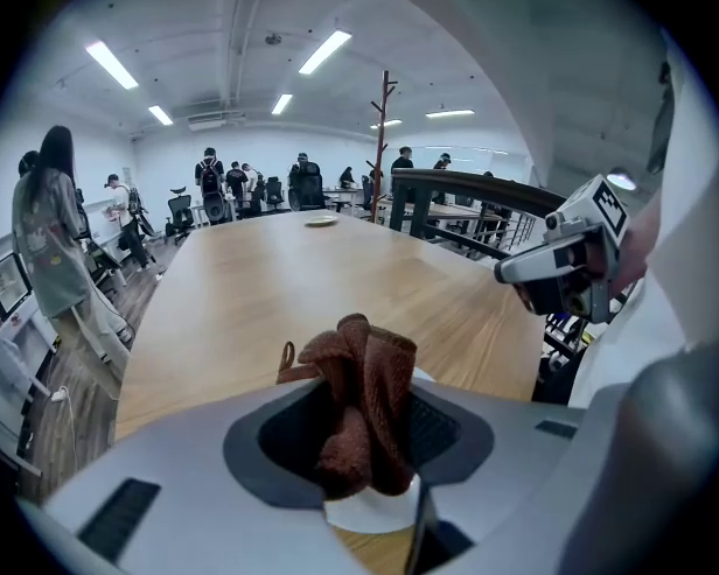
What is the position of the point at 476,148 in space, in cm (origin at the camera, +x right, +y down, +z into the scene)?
(266.5, -314.5, 295.0)

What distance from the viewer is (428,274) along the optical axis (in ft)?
1.202

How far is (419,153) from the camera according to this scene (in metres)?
3.768

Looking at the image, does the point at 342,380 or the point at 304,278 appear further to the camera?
the point at 304,278

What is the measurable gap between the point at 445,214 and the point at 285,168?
14.154 ft

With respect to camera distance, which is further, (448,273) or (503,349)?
(448,273)

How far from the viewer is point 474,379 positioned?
16.0cm

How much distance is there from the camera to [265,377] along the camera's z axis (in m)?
0.152

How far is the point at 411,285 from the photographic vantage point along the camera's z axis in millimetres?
323

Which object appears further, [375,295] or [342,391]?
[375,295]

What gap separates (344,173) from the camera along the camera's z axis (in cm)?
409.4

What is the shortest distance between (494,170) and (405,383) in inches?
192.02

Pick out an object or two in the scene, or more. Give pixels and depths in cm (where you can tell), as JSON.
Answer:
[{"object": "plate", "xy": [372, 512]}, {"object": "cloth", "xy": [361, 399], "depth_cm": 9.0}]

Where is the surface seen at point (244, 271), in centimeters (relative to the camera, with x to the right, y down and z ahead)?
(-24.6, -3.6, 33.5)

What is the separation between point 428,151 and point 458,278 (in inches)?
194.80

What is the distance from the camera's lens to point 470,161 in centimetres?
316.8

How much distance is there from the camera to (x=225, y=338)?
0.185 meters

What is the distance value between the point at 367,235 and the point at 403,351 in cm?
56.0
